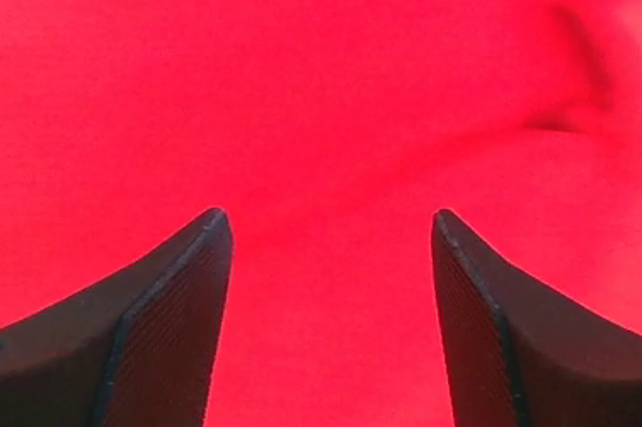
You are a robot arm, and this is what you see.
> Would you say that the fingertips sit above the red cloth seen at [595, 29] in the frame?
no
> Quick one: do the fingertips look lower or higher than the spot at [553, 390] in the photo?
higher
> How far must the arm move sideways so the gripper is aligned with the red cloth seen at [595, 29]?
right by 95 mm
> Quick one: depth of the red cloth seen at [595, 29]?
245 mm
